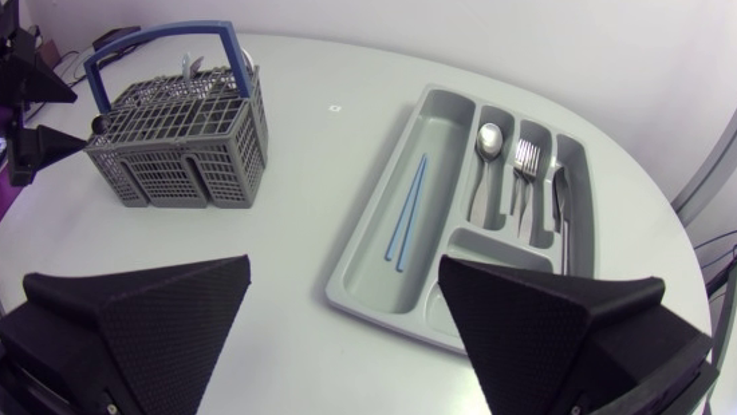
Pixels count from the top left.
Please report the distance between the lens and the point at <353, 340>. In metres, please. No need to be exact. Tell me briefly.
The depth of the point at <353, 340> is 0.27 m.

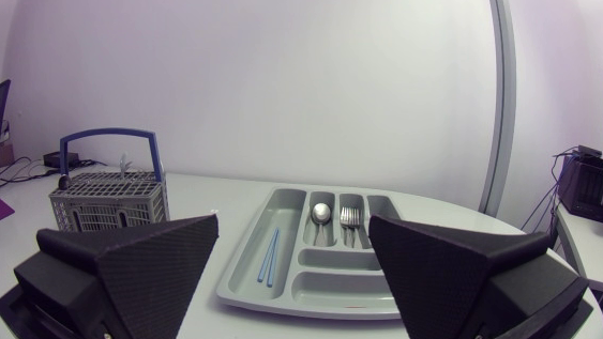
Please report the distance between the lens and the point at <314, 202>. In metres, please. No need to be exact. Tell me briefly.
The depth of the point at <314, 202> is 0.57 m.

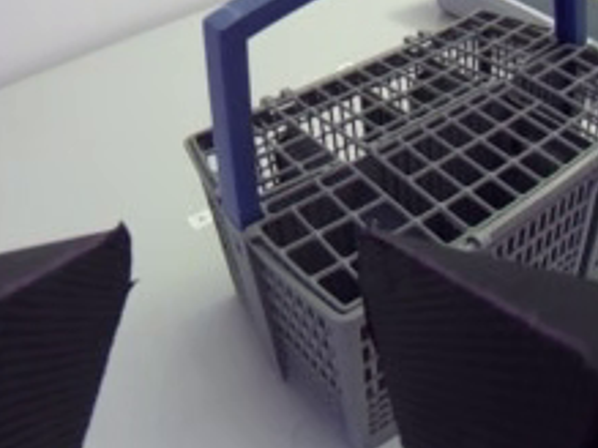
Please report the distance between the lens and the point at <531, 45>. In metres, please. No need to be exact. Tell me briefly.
The depth of the point at <531, 45> is 0.33 m.

